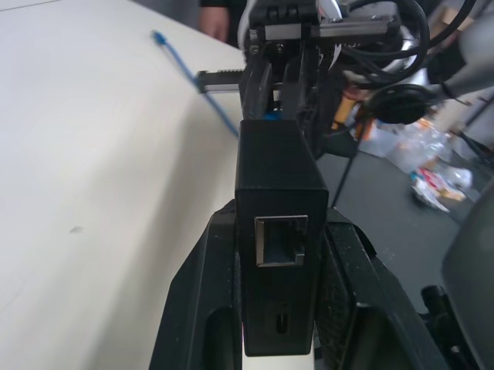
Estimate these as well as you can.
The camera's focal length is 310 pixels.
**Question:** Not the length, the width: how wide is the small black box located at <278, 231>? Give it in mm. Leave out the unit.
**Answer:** 19

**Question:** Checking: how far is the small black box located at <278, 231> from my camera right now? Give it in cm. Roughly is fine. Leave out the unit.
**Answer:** 7

